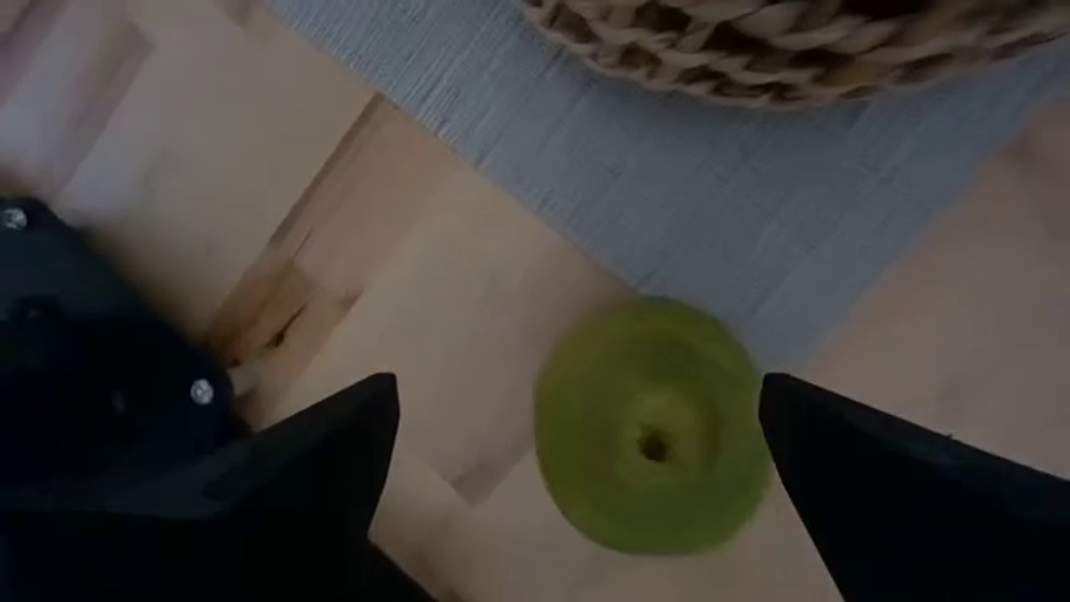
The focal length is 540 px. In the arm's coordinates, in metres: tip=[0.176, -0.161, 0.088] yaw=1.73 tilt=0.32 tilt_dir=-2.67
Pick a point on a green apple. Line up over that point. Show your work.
Green apple: at (651, 425)
Where the gripper would land: (593, 347)
Error right in the picture ≈ 0.022 m
Error up in the picture ≈ -0.028 m
Picture right, in the arm's axes = (cos(yaw), sin(yaw)) = (cos(1.73), sin(1.73)) = (-0.159, 0.987)
Picture up, in the arm's axes = (-sin(yaw), cos(yaw)) = (-0.987, -0.159)
Move = error right × picture right + error up × picture up = 0.022 × (-0.159, 0.987) + (-0.028) × (-0.987, -0.159) = (0.024, 0.026) m
Goal = tip + move = (0.176, -0.161) + (0.024, 0.026) = (0.200, -0.135) m
Length of the move = √(0.024² + 0.026²) = 0.035 m
Lined up before the move (within 0.02 m)? 0.035 ≥ 0.02, so no
